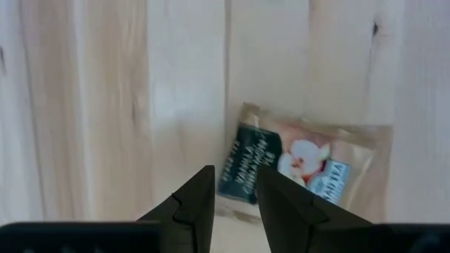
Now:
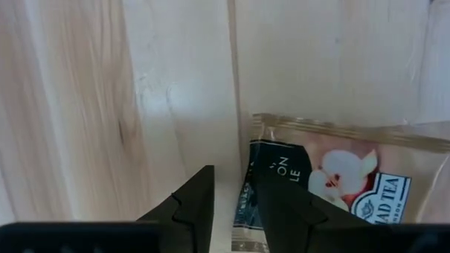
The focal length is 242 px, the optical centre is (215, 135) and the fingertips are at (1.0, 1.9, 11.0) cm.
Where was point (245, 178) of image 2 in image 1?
[230, 154]
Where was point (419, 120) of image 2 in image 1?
[364, 121]
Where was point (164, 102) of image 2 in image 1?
[170, 95]
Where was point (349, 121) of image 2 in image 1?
[312, 118]
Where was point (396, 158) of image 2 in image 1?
[343, 150]
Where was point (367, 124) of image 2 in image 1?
[326, 121]
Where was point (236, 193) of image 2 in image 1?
[220, 165]
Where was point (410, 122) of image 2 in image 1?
[357, 123]
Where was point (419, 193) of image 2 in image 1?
[354, 177]
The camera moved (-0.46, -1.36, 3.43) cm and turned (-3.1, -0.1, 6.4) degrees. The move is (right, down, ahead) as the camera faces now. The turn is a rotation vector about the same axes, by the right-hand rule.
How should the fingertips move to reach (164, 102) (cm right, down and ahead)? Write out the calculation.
In image 1: (170, 95)
Lens distortion: small
Without the rotation = (170, 95) rotated by (3.1, 0.1, -6.4) degrees = (165, 87)
Disparity in y = 87 - 102 = -15 px
Pixels from centre = 87 - 135 = -48 px
Depth = (focal length * move down - pixels from centre * move ahead) / disparity = (242 * (-1.36) - (-48) * 3.43) / (-15) = (-329.12 - (-164.64)) / (-15) = -164.48 / (-15) = 11.0 cm
Right of the camera = (x - centre x) * depth / focal length = (164 - 215) * 11.0 / 242 = -2.3 cm
Down from the camera = (y - centre y) * depth / focal length = (102 - 135) * 11.0 / 242 = -1.5 cm
Offset = (right, down, depth) - fingertips = (-2.3, -1.5, 11.0) - (1.0, 1.9, 11.0) = (-3.3, -3.4, 0.0) cm
Would closing now pinch that exact spot? no
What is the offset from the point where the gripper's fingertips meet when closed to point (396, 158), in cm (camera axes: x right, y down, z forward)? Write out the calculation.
In image 1: (343, 150)
Lens distortion: small
Without the rotation = (343, 150) rotated by (3.1, 0.1, -6.4) degrees = (344, 123)
Disparity in x = 344 - 396 = -52 px
Pixels from centre = 344 - 215 = 129 px
Depth = (focal length * move right - pixels from centre * move ahead) / disparity = (242 * (-0.46) - 129 * 3.43) / (-52) = (-111.32 - 442.47) / (-52) = -553.79 / (-52) = 10.6 cm
Right of the camera ~ 8.1 cm
Down from the camera ~ 1.0 cm
Offset = (right, down, depth) - fingertips = (8.1, 1.0, 10.6) - (1.0, 1.9, 11.0) = (7.1, -0.9, -0.4) cm
Would closing now pinch that exact spot? no
